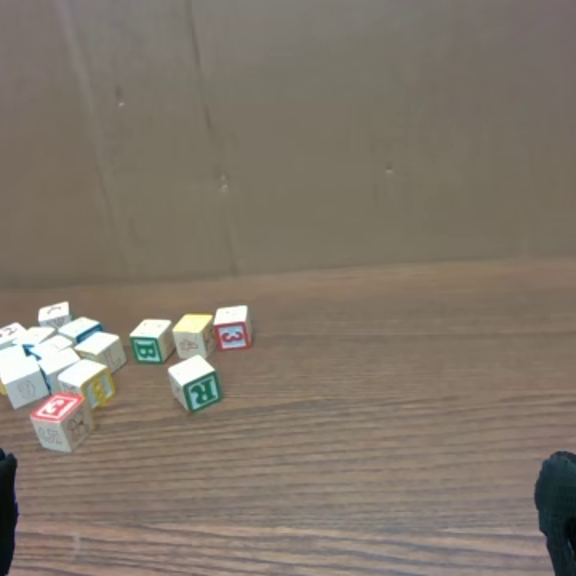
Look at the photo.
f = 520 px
Measuring how far the soccer-ball cube at pixel (196, 389) is from the red-lettered cube at pixel (61, 418), with the tape's end hooked on the soccer-ball cube at pixel (196, 389), which way does the tape run across the photo: left or right?
Left
From the camera's view, which side of the red-lettered cube at pixel (61, 418) should I push, left or right, to slide it away from the soccer-ball cube at pixel (196, 389)?
Right
